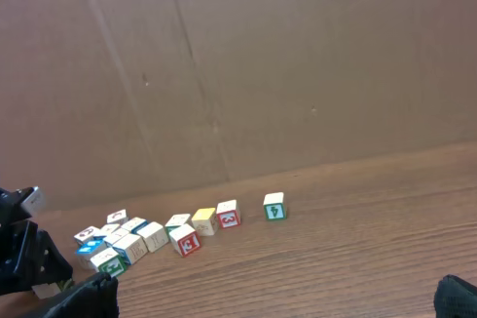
Judging by the photo, is the green-faced cube at (275, 210) left of the gripper fingertips or right of them?

Left

Is the direct distance between the red-lettered cube at (227, 210) and the gripper's fingertips at most 30 centimetres? Return a boolean.

False

